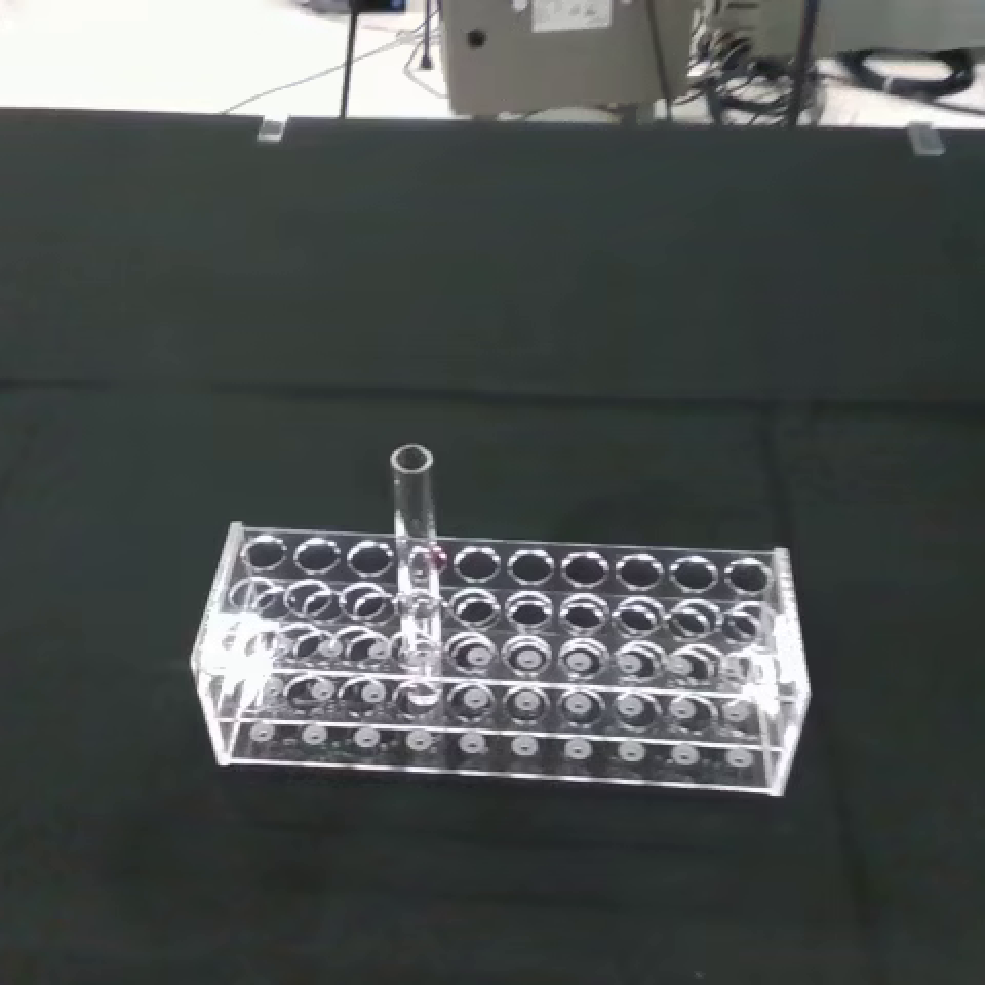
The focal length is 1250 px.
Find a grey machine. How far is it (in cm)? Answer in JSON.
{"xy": [520, 56], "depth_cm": 200.5}
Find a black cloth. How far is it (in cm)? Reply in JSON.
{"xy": [113, 337], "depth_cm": 78.7}
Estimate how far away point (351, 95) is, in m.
2.453
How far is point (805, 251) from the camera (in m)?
0.855
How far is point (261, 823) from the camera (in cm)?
53.9
